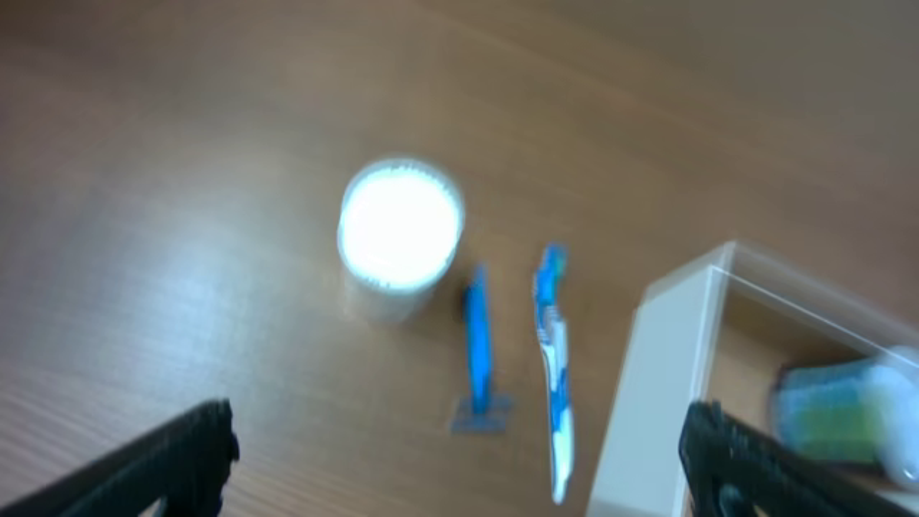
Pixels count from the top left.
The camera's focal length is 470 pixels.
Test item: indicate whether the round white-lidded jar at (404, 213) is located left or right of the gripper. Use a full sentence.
Compared with the jaws, the round white-lidded jar at (404, 213) is off to the left.
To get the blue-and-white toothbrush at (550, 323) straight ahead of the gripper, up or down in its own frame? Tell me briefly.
Move down.
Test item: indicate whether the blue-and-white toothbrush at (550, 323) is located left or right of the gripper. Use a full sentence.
Compared with the jaws, the blue-and-white toothbrush at (550, 323) is off to the right.
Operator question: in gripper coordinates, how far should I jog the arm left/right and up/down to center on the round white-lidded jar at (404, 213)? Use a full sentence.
The gripper should go 3.9 cm to the left and 4.0 cm down.
